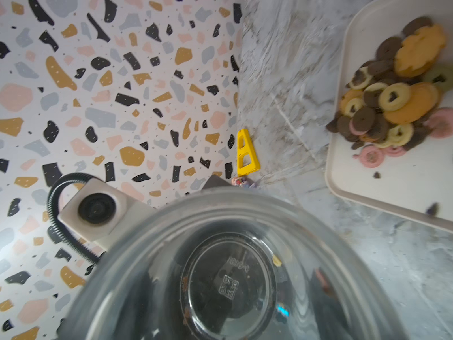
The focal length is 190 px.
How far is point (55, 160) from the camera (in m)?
0.480
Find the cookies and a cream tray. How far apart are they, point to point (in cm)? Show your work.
Cookies: at (398, 100), depth ≈ 22.4 cm
Cream tray: at (403, 188), depth ≈ 24.9 cm
Difference in the image plane ≈ 10.3 cm
Depth difference = 24.9 − 22.4 = 2.5 cm
Straight-line distance = √(difference in the image plane² + depth difference²) = √(10.3² + 2.5²) = 10.6 cm
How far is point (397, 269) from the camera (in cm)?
25.7
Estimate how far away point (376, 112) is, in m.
0.251
